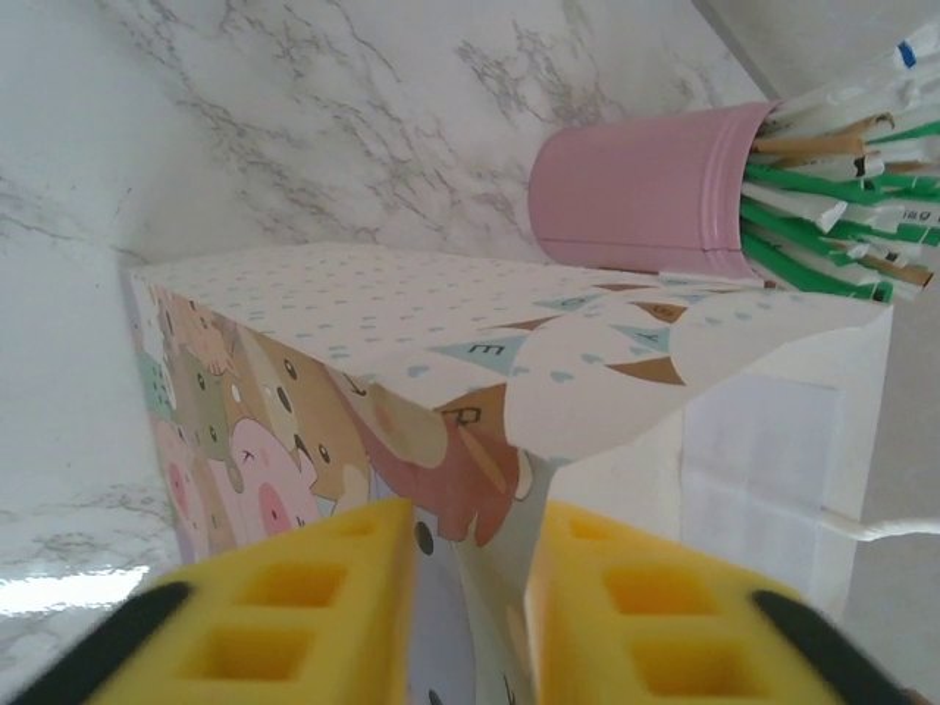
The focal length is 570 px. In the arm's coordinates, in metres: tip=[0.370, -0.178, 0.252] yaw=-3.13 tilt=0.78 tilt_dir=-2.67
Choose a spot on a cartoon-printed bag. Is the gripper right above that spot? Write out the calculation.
Cartoon-printed bag: at (325, 381)
Spot straight below the gripper: (322, 442)
Error right in the picture ≈ -0.007 m
Error up in the picture ≈ 0.019 m
Picture right, in the arm's axes = (cos(yaw), sin(yaw)) = (cos(-3.13), sin(-3.13)) = (-1.000, -0.012)
Picture up, in the arm's axes = (-sin(yaw), cos(yaw)) = (0.012, -1.000)
Move = error right × picture right + error up × picture up = -0.007 × (-1.000, -0.012) + 0.019 × (0.012, -1.000) = (0.007, -0.019) m
Target = tip + move = (0.370, -0.178) + (0.007, -0.019) = (0.377, -0.197) m
Length of the move = √(0.007² + (-0.019)²) = 0.02025 m
Lined up (within 0.02 m)? 0.02025 ≥ 0.02, so no
